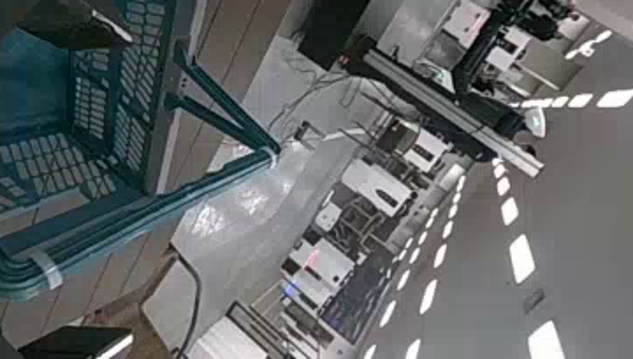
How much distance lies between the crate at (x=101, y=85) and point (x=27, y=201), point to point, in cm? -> 13.0
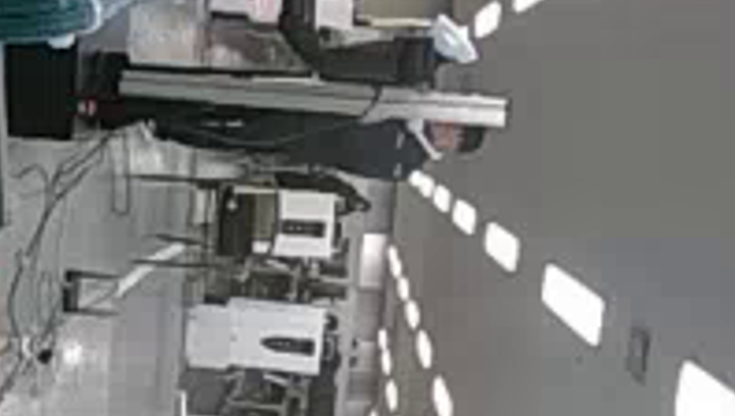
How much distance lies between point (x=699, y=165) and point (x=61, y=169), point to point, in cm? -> 277.6
